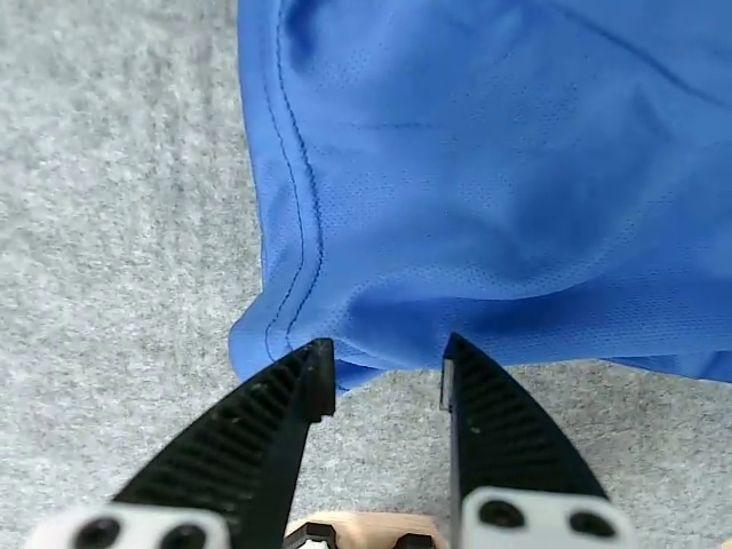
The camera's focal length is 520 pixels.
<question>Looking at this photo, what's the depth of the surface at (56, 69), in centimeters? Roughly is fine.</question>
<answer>Depth: 15 centimeters.</answer>
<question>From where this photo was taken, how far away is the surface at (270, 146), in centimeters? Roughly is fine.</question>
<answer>15 centimeters, roughly.</answer>
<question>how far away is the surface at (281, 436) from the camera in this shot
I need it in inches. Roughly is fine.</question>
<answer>Somewhere near 4 inches.</answer>
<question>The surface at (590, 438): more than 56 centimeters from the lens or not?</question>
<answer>No.</answer>
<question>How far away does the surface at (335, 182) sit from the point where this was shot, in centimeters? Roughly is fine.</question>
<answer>The camera is 16 centimeters from the surface at (335, 182).</answer>
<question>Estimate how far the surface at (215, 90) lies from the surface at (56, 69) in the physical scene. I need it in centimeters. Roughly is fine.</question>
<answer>That's roughly 5 centimeters.</answer>
